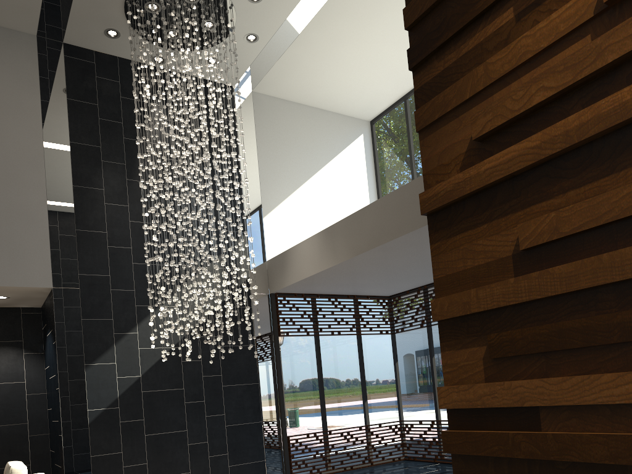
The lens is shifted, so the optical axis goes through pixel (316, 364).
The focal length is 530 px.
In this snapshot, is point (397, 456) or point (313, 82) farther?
point (397, 456)

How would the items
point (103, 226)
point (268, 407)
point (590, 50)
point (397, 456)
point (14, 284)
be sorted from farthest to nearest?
point (397, 456) > point (268, 407) > point (103, 226) > point (14, 284) > point (590, 50)

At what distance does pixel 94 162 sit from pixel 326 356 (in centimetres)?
418

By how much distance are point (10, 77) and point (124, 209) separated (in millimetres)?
1902

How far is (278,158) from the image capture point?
827 cm

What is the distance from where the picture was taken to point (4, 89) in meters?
6.29

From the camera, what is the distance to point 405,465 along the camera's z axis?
8382 mm

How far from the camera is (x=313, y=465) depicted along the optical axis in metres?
7.97

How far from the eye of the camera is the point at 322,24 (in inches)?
268

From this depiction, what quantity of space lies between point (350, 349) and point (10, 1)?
6.15m

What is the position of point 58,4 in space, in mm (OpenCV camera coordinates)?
(-2941, -4111, 6074)

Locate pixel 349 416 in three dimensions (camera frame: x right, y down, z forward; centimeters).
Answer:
(53, 84, 854)

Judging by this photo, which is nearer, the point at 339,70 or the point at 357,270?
the point at 357,270

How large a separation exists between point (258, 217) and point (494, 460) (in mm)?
7443

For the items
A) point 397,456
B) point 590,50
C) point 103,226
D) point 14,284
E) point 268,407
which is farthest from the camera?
point 397,456

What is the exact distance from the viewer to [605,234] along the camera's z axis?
2.76 ft

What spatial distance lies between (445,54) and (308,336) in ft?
23.5

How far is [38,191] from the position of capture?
639 cm

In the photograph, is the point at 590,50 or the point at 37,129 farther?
the point at 37,129

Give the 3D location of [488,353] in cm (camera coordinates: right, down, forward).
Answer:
(34, -2, 104)

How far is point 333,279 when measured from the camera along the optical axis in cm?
736

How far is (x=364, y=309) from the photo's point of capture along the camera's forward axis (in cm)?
891

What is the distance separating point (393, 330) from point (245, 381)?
2.83 m
